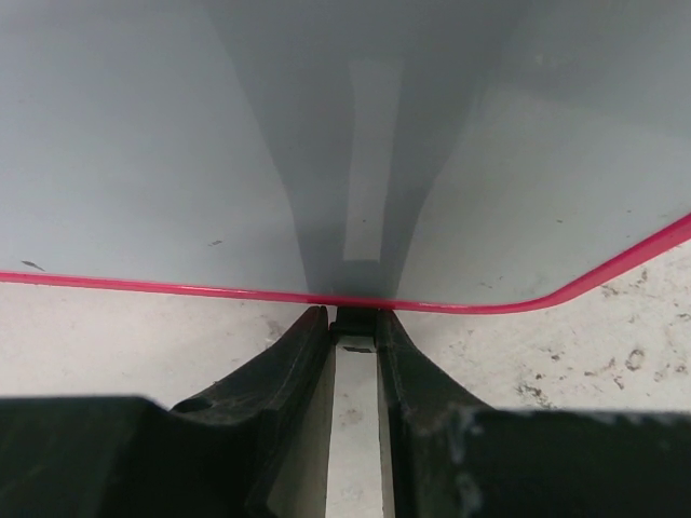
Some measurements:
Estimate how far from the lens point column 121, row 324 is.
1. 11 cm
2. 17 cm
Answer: 2. 17 cm
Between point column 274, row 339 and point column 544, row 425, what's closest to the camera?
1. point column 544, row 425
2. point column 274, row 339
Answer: 1. point column 544, row 425
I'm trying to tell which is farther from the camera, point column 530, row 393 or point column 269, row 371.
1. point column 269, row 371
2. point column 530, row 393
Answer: 2. point column 530, row 393
